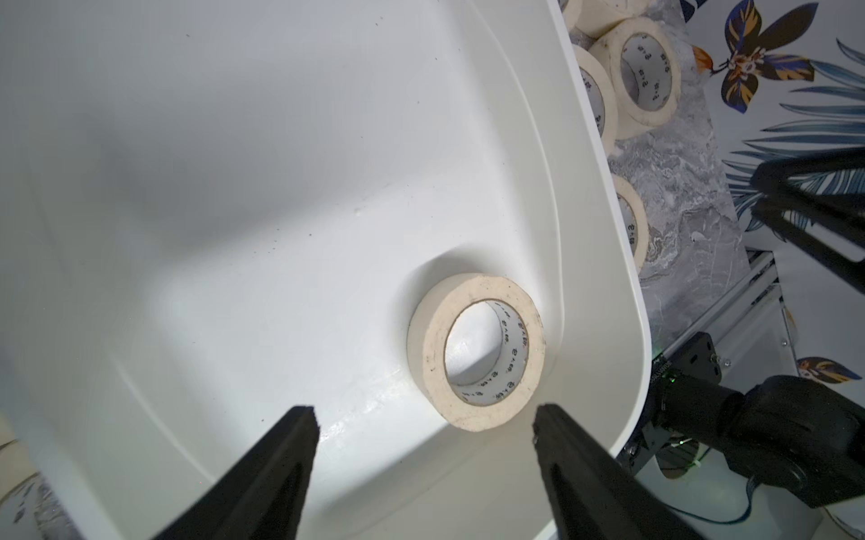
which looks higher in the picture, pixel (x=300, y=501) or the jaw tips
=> In the picture, the jaw tips appear higher than pixel (x=300, y=501).
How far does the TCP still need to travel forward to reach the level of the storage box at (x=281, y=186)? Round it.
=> Around 6 inches forward.
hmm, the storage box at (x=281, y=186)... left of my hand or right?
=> My answer: left.
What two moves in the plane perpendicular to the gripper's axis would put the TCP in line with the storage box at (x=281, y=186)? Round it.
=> It's 4 inches left and 1 inch up.
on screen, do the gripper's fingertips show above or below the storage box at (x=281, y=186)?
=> The gripper's fingertips appear below the storage box at (x=281, y=186) in the picture.
